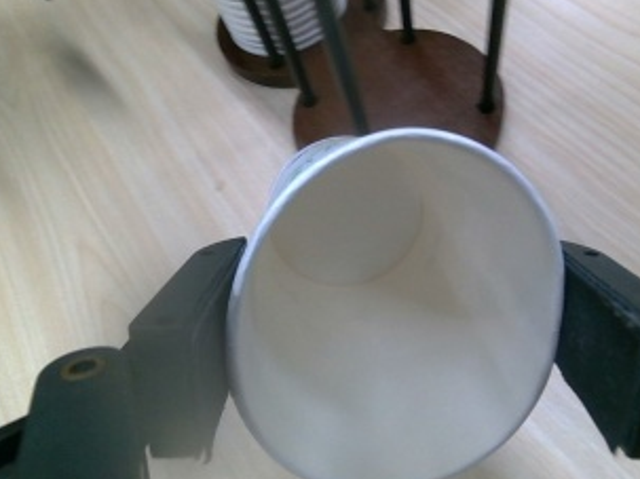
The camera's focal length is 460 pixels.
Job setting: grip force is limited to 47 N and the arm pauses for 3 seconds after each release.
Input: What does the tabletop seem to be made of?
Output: Light wood or wood-effect material
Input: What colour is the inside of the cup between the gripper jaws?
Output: White
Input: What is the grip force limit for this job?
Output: 47 N
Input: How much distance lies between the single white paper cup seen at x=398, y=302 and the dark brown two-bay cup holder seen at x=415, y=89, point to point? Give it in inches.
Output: 5.2 in
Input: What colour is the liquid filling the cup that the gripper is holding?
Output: There is no liquid; the cup looks empty.
